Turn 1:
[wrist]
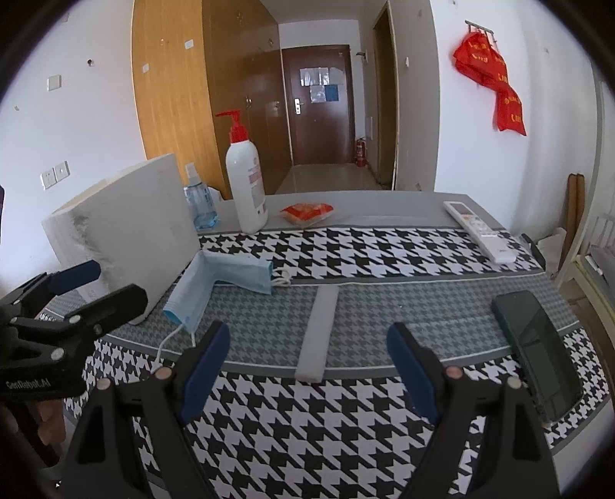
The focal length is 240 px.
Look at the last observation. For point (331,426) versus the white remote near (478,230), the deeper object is the white remote near (478,230).
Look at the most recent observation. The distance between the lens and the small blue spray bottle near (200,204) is 38.3 centimetres.
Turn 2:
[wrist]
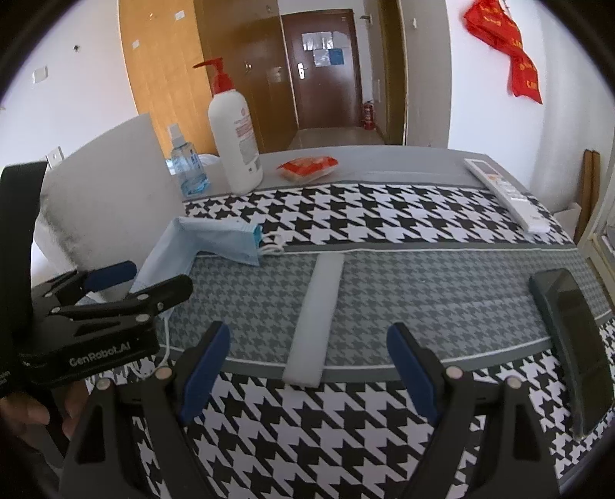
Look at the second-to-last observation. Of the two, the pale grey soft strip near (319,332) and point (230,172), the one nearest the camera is the pale grey soft strip near (319,332).
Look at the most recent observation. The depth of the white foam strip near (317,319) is 15.3 centimetres.
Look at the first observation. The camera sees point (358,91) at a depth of 283.8 centimetres.
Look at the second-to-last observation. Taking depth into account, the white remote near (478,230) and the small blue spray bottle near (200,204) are 47.0 centimetres apart.
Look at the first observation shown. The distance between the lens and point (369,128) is 280.1 centimetres.
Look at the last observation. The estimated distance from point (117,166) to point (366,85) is 372.2 centimetres.
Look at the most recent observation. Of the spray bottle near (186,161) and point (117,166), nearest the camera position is point (117,166).
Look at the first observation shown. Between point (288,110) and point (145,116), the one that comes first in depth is point (145,116).
